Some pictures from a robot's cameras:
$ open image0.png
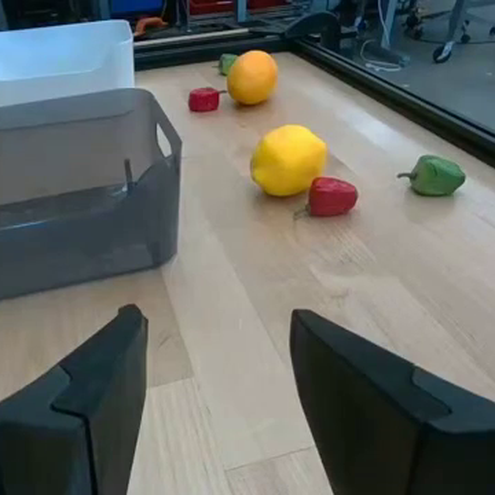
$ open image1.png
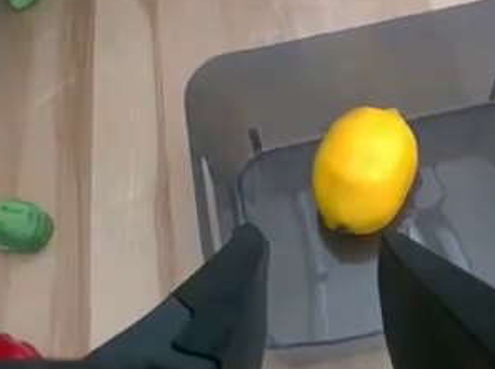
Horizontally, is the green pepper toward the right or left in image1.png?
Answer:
Left.
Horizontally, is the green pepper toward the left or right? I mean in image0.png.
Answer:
Right.
